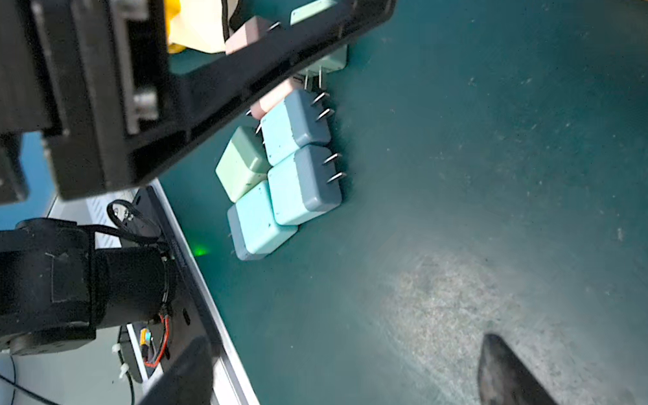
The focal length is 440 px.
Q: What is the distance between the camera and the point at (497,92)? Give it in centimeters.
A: 24.1 cm
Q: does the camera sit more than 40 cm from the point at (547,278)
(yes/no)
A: No
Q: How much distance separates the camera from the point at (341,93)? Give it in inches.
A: 12.5 in
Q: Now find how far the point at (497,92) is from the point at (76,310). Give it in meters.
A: 0.337 m
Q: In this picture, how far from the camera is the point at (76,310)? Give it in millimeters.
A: 355 mm
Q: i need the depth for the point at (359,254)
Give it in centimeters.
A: 30.0 cm
